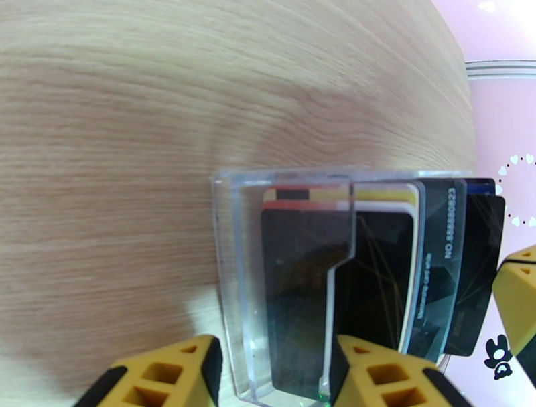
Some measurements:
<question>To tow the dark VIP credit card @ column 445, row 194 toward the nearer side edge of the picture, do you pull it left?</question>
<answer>No.</answer>
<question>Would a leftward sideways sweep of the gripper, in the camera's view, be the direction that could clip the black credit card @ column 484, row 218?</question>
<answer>No.</answer>
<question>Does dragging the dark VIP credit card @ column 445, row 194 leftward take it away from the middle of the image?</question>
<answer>No.</answer>
